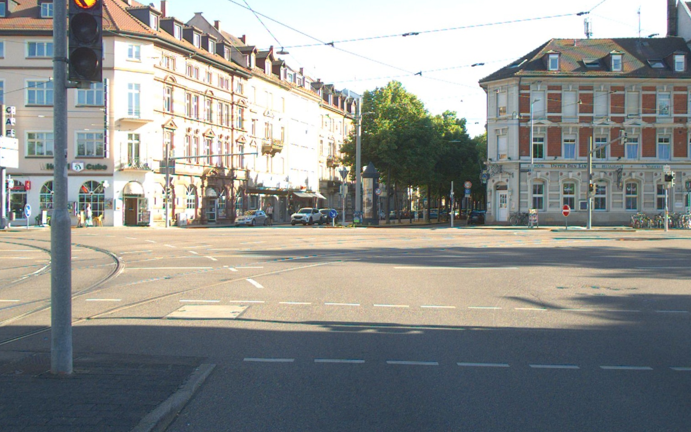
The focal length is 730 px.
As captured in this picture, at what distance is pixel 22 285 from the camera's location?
42.4 ft

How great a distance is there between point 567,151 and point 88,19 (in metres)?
55.9

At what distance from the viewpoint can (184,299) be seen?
36.0ft

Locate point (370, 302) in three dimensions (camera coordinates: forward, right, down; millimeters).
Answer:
(11067, 387, 1236)

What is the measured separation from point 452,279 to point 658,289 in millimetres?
3748

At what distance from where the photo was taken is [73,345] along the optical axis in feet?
20.6

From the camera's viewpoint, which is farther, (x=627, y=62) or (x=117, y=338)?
(x=627, y=62)

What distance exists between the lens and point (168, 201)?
58096 mm

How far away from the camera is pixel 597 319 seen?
9.82 meters

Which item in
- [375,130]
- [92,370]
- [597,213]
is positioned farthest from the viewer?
[375,130]

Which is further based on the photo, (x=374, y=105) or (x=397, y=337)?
(x=374, y=105)

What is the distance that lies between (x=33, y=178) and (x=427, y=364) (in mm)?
56693

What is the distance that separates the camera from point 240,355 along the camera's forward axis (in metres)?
7.29

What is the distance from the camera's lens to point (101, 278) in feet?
45.7

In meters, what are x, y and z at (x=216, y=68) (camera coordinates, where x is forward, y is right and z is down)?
(69.81, -12.25, -13.33)

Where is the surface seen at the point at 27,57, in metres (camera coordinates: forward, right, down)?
(57.63, -24.72, -11.80)

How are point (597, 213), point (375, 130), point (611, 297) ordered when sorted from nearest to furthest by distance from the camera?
1. point (611, 297)
2. point (597, 213)
3. point (375, 130)

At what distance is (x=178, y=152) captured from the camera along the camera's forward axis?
63088 millimetres

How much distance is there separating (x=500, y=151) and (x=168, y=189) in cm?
2656

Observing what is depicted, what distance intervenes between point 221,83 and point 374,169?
1805 centimetres

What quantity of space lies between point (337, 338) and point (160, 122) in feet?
181

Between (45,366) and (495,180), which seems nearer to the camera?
(45,366)

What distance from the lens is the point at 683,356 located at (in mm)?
7523
